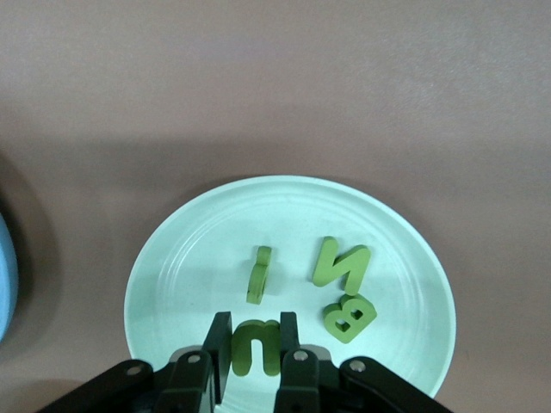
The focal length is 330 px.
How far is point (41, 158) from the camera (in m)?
0.214
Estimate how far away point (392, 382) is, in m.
0.099
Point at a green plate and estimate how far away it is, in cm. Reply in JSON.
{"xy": [192, 268], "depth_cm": 21.5}
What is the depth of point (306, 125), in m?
0.196
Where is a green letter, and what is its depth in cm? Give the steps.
Position in the image: (350, 264)
Edges: (318, 259), (364, 272)
Apparent span = √((364 - 318)² + (272 - 259)²) = 48 px
Actual span ≈ 3.0 cm
Distance = focal length × actual span / apparent span = 330 × 3.0 / 48 = 20.6 cm
